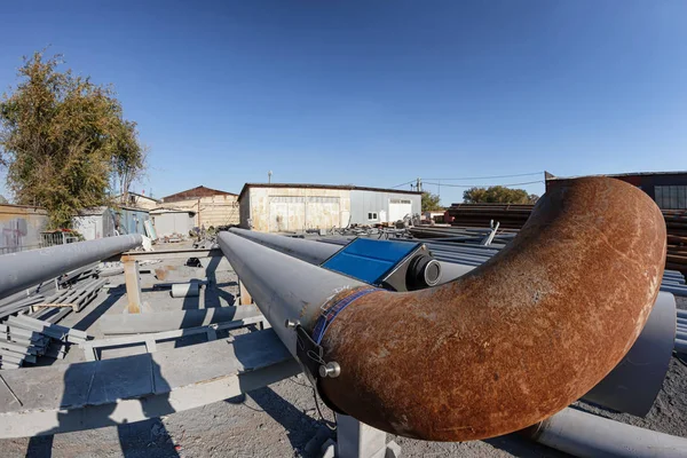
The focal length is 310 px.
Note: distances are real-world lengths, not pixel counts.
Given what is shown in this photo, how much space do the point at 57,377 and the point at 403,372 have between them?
1264 millimetres

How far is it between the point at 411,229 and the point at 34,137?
1745cm

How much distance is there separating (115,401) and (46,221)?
53.4 ft

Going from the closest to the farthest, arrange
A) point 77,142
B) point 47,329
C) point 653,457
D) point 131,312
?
point 653,457
point 47,329
point 131,312
point 77,142

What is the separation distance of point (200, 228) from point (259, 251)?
26729 mm

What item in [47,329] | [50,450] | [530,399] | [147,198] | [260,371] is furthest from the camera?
[147,198]

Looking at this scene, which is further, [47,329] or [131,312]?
[131,312]

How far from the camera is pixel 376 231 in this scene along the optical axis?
9.26 metres

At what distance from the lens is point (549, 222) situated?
2.05 feet

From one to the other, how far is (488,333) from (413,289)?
2.31 feet

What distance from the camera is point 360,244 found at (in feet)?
5.29

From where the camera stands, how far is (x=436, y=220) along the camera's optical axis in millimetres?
23094

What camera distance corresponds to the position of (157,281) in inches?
319

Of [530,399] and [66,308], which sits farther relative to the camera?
[66,308]

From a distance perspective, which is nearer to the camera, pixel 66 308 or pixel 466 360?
pixel 466 360

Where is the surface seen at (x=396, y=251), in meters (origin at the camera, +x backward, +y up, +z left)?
(-1.33, -0.10, -0.23)

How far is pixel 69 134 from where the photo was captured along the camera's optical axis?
14.7 metres

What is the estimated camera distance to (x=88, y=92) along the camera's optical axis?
16125 millimetres

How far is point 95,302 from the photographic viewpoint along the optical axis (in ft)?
21.0

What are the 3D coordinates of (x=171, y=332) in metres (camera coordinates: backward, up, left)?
(-3.40, -1.16, 1.92)

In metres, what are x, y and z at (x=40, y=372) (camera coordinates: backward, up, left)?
(-1.11, -0.52, 1.10)

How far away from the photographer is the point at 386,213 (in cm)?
2330

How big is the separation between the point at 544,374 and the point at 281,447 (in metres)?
2.65
